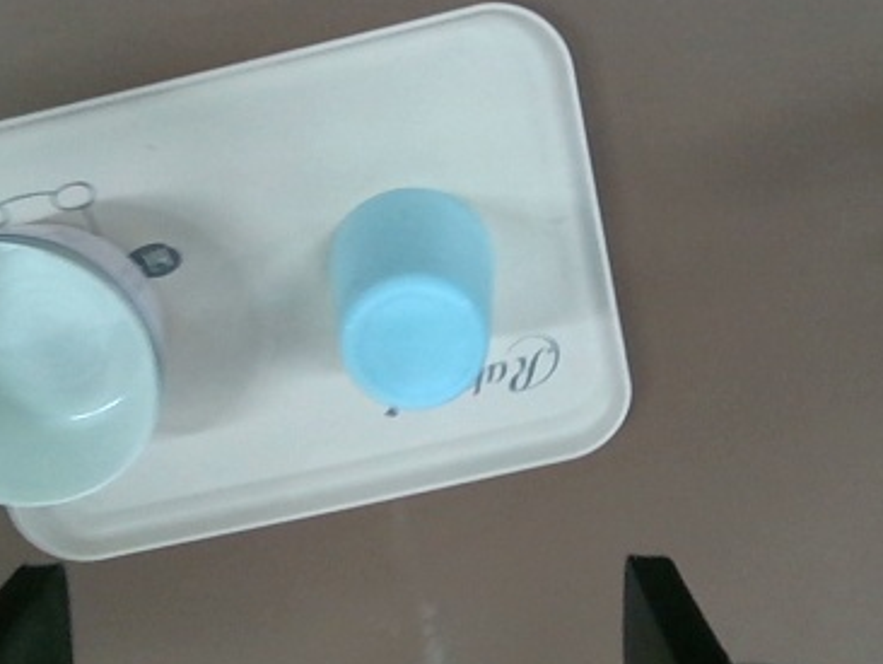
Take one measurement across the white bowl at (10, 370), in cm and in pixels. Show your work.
Real size: about 11.2 cm
Edge pixels: (9, 242), (9, 503)
Size in pixels = 503 - 242 = 261 px
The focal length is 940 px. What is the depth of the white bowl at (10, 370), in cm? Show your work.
Distance = focal length * real size / size in pixels = 940 * 11.2 / 261 = 40.3 cm
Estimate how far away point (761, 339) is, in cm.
44.2
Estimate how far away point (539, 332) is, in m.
0.436
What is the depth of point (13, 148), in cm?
40.5
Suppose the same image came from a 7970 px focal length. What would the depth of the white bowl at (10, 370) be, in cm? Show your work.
Distance = focal length * real size / size in pixels = 7970 * 11.2 / 261 = 342.0 cm
